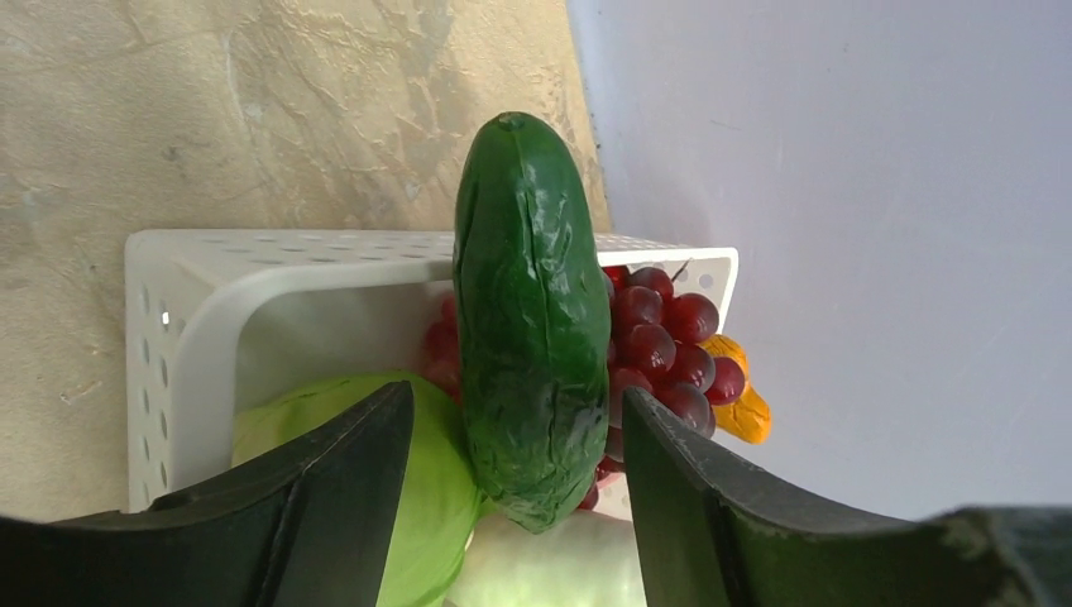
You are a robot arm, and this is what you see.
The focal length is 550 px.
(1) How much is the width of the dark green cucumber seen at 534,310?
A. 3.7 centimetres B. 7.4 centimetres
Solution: A.
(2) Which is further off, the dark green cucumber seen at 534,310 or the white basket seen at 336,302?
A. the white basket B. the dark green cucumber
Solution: A.
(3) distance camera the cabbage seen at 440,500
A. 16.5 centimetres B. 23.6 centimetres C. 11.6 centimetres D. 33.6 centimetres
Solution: A.
